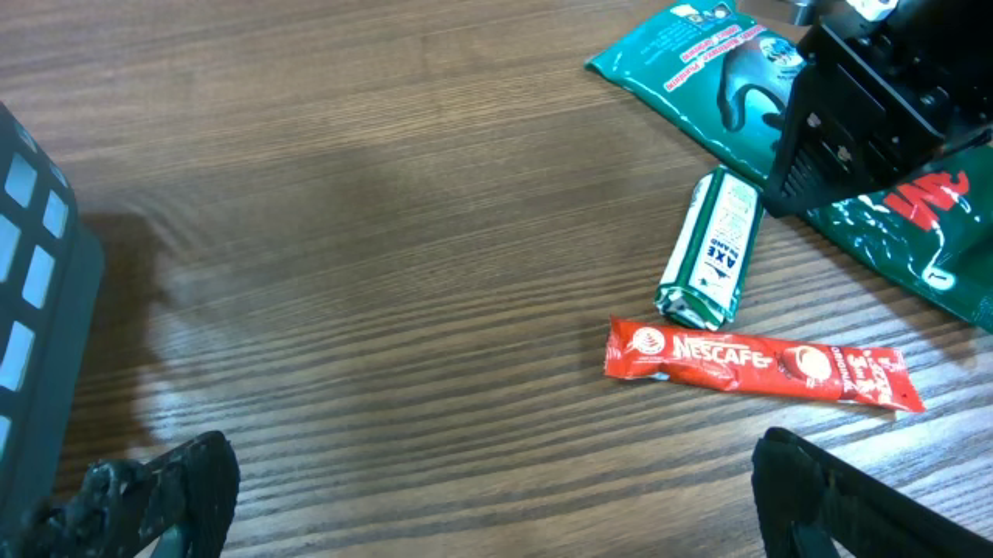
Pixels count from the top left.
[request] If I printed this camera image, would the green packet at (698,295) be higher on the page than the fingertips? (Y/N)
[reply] Y
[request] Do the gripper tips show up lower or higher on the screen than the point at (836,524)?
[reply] higher
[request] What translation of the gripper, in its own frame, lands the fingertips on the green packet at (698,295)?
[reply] 10.0 cm to the right / 4.5 cm down / 15.1 cm forward
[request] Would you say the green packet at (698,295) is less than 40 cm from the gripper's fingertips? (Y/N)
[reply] Y
